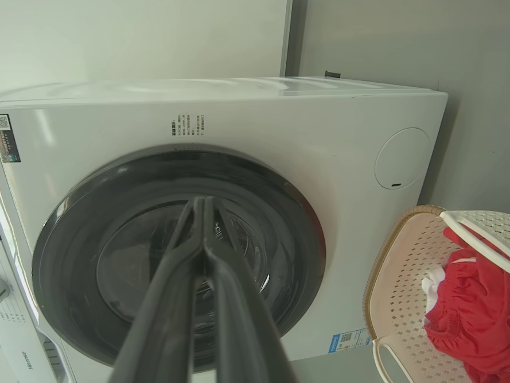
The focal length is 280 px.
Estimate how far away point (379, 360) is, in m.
0.467
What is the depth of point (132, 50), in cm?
94.0
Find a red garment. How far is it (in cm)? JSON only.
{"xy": [488, 327], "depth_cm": 36.5}
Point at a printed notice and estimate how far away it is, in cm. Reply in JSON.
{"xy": [187, 123], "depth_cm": 39.8}
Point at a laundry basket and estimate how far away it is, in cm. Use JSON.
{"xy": [416, 250], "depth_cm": 45.4}
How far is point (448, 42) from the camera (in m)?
0.466
